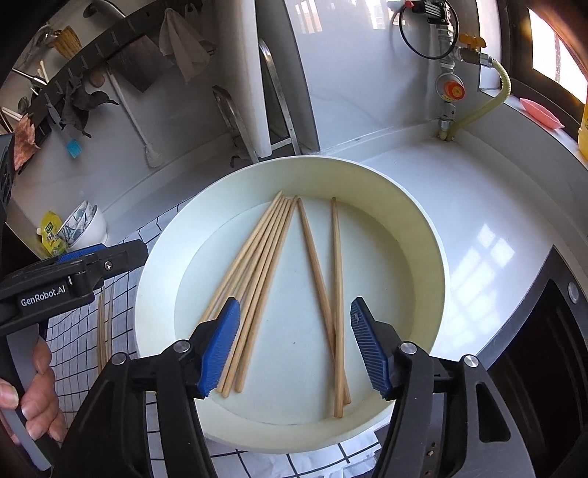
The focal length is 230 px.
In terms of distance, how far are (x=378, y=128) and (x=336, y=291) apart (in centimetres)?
29.5

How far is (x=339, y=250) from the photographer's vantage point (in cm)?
22.7

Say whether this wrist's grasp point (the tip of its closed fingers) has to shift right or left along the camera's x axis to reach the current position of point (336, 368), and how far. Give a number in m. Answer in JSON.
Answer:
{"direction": "right", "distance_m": 0.032}

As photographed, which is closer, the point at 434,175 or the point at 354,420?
the point at 354,420

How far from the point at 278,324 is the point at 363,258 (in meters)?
0.105

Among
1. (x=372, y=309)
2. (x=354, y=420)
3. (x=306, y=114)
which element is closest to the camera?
(x=354, y=420)

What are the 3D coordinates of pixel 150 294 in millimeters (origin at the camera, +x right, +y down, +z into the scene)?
(-155, 47, 202)

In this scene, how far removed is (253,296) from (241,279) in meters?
0.028

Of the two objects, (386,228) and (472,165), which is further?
(472,165)

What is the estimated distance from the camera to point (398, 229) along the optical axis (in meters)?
0.216

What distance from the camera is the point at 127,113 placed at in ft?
1.054

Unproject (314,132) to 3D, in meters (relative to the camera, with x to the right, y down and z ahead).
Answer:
(0.029, -0.173, 0.298)

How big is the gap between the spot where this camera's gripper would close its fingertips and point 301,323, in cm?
7.3

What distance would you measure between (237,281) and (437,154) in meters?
0.400

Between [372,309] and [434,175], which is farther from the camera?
[434,175]

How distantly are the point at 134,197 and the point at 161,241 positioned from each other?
0.370 meters

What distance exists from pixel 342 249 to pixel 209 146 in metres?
0.425

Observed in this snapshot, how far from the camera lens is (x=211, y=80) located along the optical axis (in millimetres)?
358

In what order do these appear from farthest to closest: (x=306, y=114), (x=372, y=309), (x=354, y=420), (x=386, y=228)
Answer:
(x=306, y=114) > (x=386, y=228) > (x=372, y=309) > (x=354, y=420)

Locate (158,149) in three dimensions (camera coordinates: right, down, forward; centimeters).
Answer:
(-32.0, -23.7, 41.9)

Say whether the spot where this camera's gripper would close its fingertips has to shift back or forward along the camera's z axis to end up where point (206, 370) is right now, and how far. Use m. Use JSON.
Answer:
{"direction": "back", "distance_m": 0.063}

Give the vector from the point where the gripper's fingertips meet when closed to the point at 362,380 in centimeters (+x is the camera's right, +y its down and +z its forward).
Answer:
(5.4, 6.8, 2.7)

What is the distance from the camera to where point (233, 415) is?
0.501ft

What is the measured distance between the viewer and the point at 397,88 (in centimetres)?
27.6

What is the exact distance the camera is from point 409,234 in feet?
0.646

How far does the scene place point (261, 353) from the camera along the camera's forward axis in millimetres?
186

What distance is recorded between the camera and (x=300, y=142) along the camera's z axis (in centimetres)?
34.4
